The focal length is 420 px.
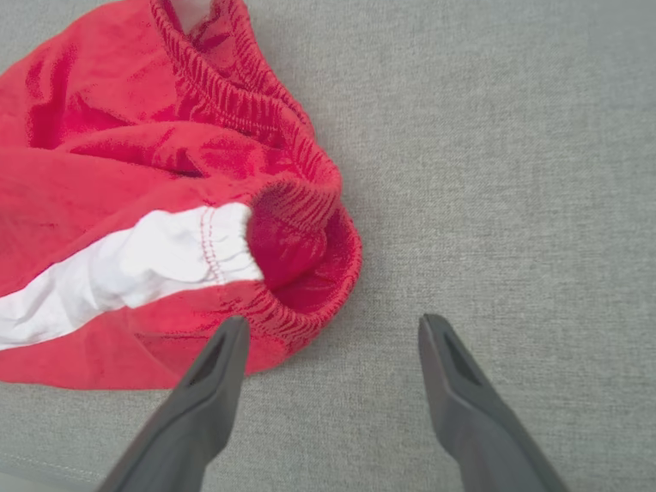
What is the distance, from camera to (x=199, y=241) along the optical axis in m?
0.114

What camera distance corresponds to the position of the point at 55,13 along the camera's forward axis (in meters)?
0.294

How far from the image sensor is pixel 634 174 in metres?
0.138

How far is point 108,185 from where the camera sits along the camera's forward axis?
0.177 m

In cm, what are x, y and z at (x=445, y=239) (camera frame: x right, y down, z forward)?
(4.2, -0.2, 15.4)

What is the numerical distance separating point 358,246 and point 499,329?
55 mm

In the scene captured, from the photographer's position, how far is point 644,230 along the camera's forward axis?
0.133 meters

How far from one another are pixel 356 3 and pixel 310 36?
0.026 m

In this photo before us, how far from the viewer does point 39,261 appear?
8.05 inches

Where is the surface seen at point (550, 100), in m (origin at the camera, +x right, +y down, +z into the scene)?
(0.080, -0.053, 0.153)

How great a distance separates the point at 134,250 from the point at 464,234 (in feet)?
0.360

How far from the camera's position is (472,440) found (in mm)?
73

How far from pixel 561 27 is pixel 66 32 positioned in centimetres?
24.8

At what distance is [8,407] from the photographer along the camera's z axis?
8.49 inches

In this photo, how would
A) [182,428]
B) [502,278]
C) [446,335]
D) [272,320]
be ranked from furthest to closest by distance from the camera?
1. [502,278]
2. [272,320]
3. [446,335]
4. [182,428]

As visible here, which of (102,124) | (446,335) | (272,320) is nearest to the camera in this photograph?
(446,335)

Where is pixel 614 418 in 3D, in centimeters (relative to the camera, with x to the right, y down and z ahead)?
(8.6, 5.2, 12.5)

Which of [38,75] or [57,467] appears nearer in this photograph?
[57,467]

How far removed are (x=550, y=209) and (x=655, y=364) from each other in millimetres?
56

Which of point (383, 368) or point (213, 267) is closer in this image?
point (213, 267)

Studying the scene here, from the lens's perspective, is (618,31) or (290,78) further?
(290,78)

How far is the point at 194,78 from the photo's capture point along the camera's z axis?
17.0 cm

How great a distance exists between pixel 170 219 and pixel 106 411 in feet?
0.404
